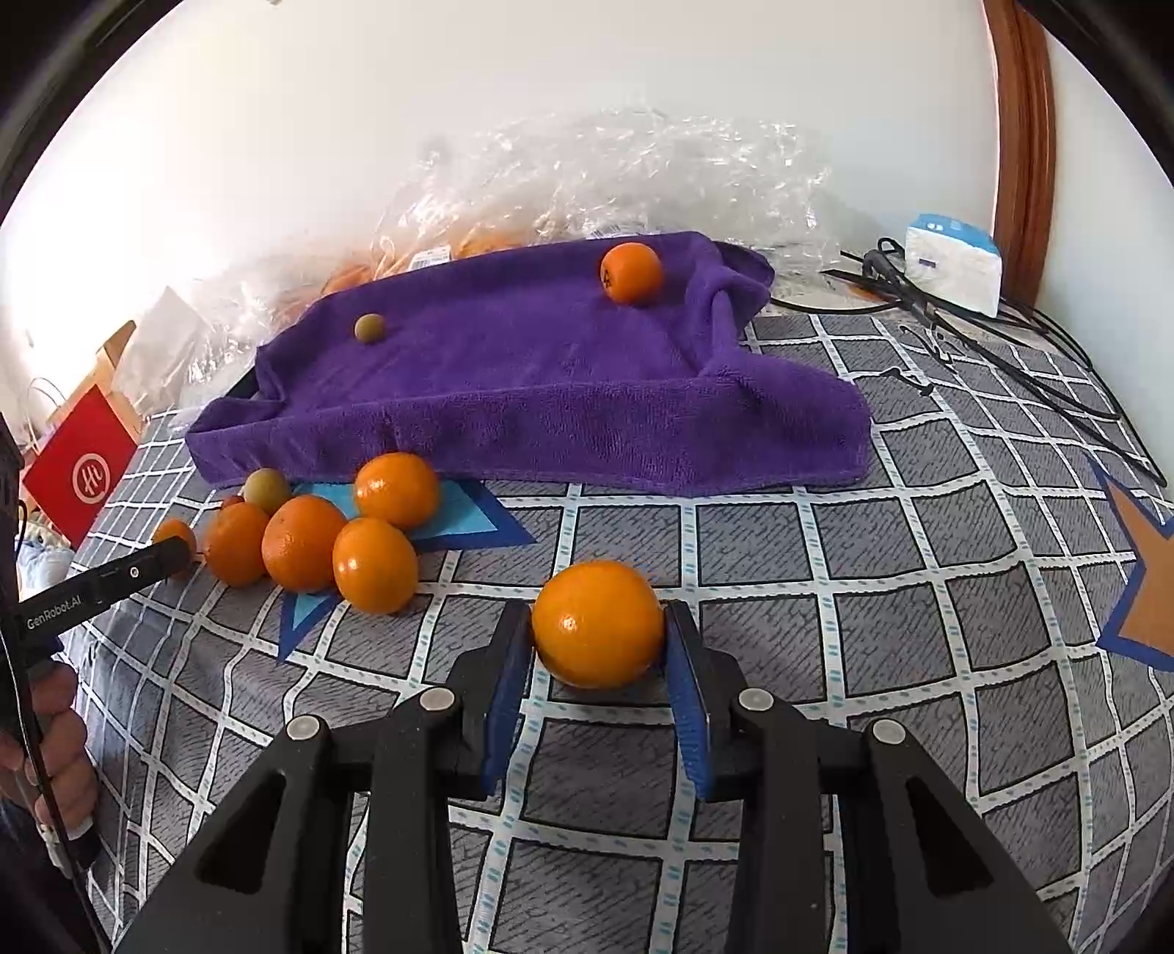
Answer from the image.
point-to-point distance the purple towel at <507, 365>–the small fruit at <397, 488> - 4 inches
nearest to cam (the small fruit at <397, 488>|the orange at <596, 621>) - the orange
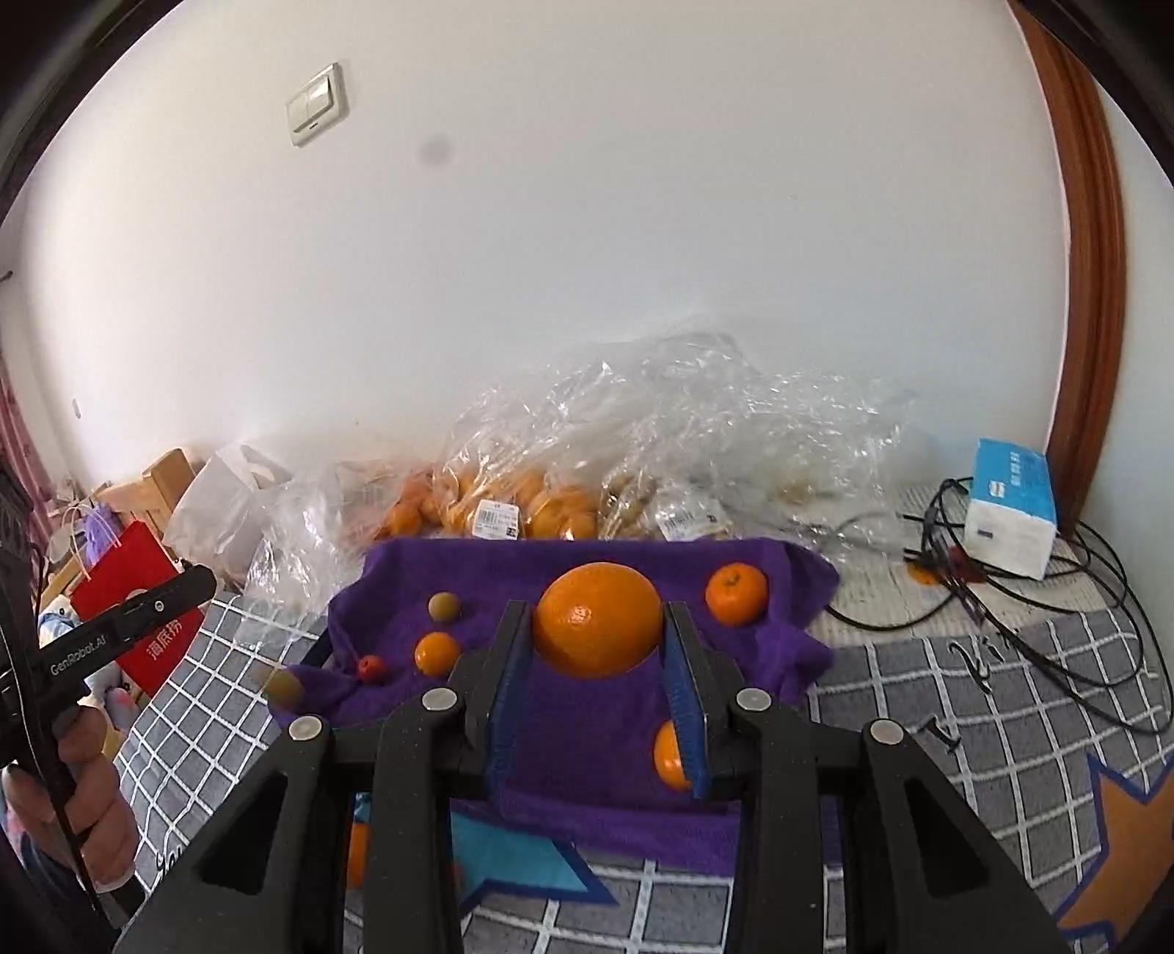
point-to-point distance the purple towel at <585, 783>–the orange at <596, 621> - 6 inches
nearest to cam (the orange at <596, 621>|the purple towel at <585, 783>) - the orange
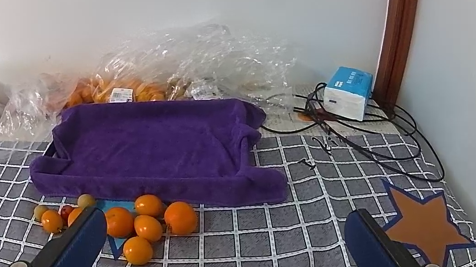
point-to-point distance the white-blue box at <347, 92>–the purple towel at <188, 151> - 13 inches
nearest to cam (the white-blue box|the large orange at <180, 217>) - the large orange
